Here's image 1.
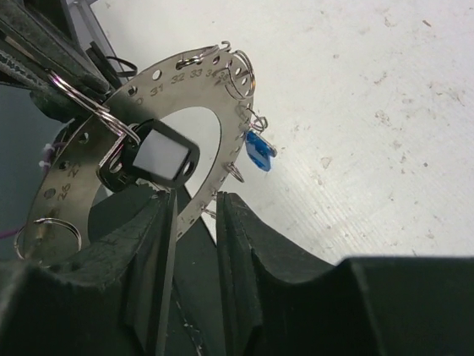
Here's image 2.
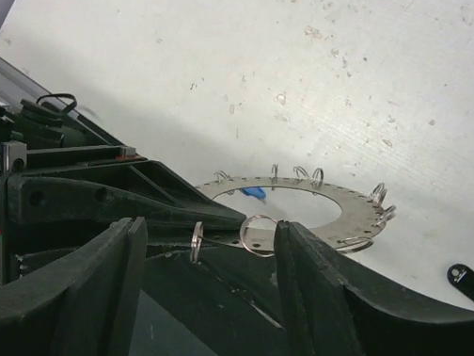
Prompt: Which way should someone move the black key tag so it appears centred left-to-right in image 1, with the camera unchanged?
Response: right

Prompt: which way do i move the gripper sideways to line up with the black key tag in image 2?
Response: right

